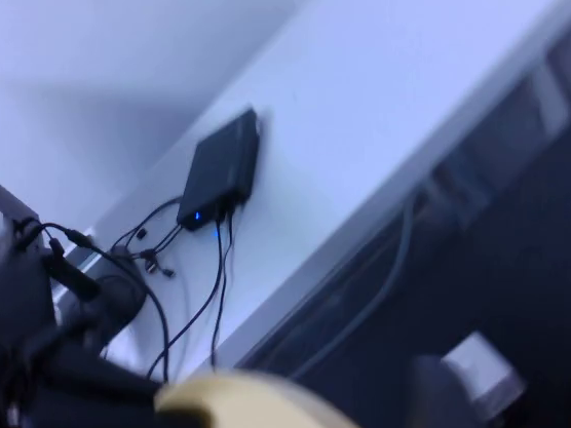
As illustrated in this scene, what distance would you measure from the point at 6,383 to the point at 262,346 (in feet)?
1.459

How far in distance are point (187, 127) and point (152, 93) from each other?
0.087m

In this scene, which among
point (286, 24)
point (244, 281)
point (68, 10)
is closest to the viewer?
point (244, 281)

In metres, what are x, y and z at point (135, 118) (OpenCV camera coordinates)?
(-0.267, -0.169, 1.106)

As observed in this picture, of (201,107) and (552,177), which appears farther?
(201,107)

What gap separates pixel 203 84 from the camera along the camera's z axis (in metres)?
1.133

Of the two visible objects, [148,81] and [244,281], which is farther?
[148,81]

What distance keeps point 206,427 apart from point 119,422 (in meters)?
0.037

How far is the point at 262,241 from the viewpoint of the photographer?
75.2cm

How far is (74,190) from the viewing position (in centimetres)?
110.8

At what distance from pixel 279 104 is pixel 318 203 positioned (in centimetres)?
29.4

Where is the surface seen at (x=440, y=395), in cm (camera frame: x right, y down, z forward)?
(2.4, 2.8, 9.7)

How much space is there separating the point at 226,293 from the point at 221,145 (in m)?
0.282

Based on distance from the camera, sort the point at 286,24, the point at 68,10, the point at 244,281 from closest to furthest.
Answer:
the point at 244,281 < the point at 68,10 < the point at 286,24

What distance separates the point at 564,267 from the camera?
0.564m

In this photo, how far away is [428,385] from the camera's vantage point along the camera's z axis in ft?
0.331

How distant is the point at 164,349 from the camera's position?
73.4 centimetres

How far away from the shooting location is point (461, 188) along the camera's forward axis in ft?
2.430

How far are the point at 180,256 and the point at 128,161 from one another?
1.094ft

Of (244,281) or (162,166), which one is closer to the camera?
(244,281)

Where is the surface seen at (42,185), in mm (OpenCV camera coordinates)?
(-424, -50, 1082)

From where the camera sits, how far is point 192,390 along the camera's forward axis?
0.847ft

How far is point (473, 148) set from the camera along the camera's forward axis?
2.395 feet
